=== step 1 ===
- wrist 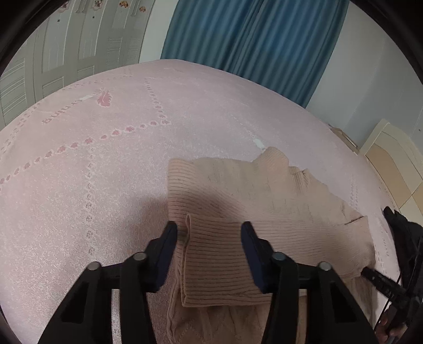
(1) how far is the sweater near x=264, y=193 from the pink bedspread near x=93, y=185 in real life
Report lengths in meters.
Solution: 0.22
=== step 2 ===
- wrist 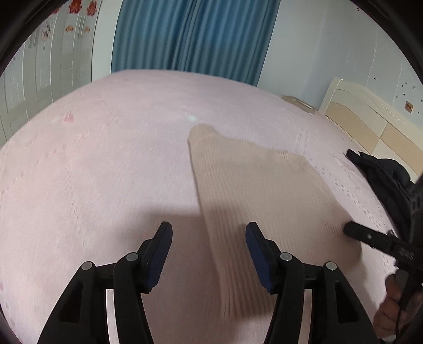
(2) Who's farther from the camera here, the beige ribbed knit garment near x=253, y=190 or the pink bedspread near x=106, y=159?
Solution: pink bedspread
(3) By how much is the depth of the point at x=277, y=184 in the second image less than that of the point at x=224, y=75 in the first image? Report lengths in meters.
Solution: 0.72
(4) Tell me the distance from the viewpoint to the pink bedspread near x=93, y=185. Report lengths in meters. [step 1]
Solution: 0.16
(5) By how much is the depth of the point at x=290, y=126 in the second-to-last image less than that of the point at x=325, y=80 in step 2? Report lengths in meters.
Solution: 0.86
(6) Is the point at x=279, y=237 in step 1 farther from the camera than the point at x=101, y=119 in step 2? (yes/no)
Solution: No
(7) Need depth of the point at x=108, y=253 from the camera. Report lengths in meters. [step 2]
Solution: 0.14
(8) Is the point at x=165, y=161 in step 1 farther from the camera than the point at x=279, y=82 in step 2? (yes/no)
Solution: No
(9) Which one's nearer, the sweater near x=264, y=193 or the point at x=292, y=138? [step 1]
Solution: sweater near x=264, y=193
